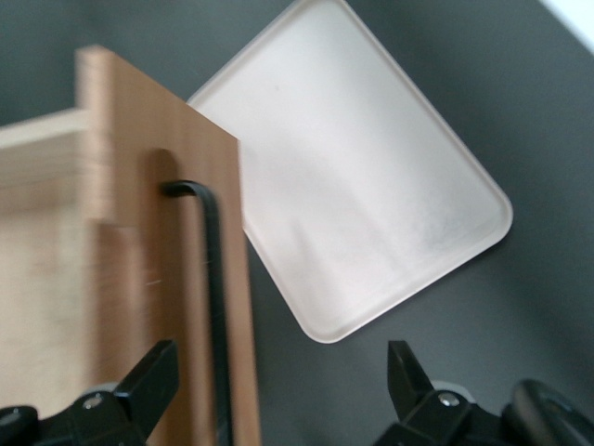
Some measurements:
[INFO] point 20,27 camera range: 657 mm.
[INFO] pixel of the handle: 213,279
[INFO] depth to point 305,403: 440 mm.
